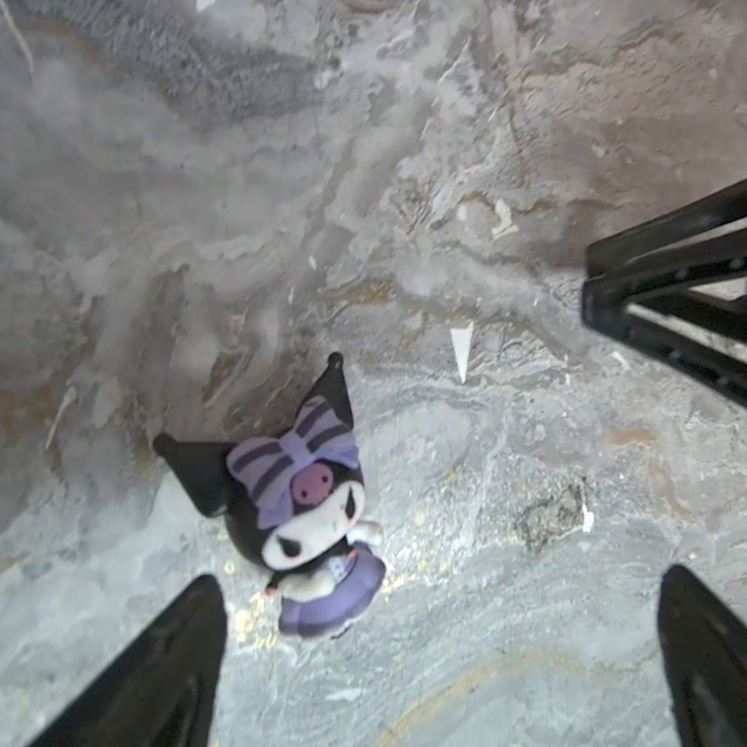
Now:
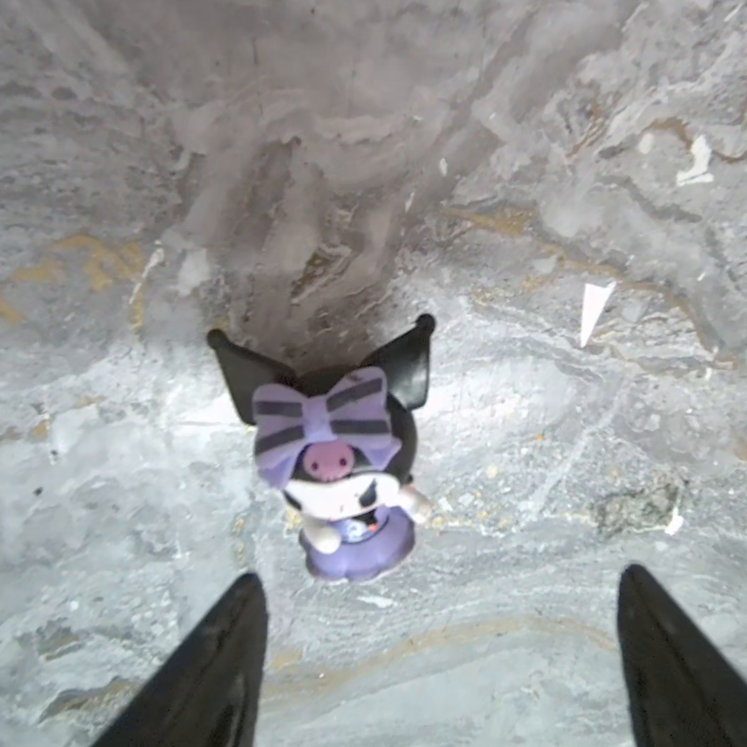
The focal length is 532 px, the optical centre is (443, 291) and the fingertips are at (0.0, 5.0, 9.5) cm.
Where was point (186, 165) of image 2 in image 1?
[88, 308]
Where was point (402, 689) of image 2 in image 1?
out of view
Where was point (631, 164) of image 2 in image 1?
[456, 229]
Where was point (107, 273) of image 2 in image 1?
[20, 424]
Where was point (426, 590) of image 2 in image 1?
[391, 664]
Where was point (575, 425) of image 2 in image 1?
[479, 453]
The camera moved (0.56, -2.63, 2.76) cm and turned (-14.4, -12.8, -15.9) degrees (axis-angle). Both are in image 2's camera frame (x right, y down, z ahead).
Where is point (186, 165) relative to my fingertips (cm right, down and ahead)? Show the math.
In image 1: (88, 308)
Lens distortion: small
Corrected for the turn = (88, 308) rotated by (14.4, 12.8, 15.9) degrees = (254, 102)
Disparity in x = 254 - 186 = 68 px
Pixels from centre = 254 - 443 = -189 px
Depth = (focal length * move right - pixels from centre * move ahead) / disparity = (532 * 0.56 - (-189) * 2.76) / 68 = (297.92 - (-521.64)) / 68 = 819.56 / 68 = 12.1 cm
Right of the camera: about -5.8 cm
Down from the camera: about -2.7 cm
Offset = (right, down, depth) - fingertips = (-5.8, -2.7, 12.1) - (0.0, 5.0, 9.5) = (-5.8, -7.7, 2.6) cm
Between the fingers? no
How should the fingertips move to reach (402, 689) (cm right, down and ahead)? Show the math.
In image 1: out of view, so can't triangulate
Depth by eye: about 18.5 cm
Right of the camera: about -1.4 cm
Down from the camera: about 13.0 cm
Offset = (right, down, depth) - fingertips = (-1.4, 13.0, 18.5) - (0.0, 5.0, 9.5) = (-1.4, 8.0, 9.0) cm
Between the fingers? no
